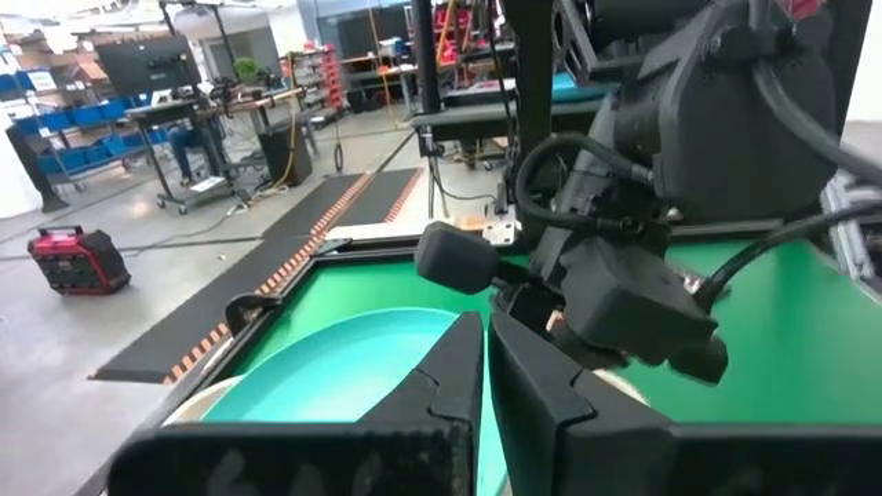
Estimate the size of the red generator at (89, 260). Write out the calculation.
Physical size: about 53.5 cm
Opposite edges: (35, 260), (121, 260)
Apparent size = 121 - 35 = 86 px
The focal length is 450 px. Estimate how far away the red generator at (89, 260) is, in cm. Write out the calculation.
Distance = focal length * physical size / apparent size = 450 * 53.5 / 86 = 279.9 cm
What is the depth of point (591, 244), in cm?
22.0
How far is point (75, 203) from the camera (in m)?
5.015
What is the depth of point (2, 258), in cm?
369.8
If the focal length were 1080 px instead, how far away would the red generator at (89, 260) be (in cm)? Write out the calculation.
Distance = focal length * physical size / apparent size = 1080 * 53.5 / 86 = 671.9 cm
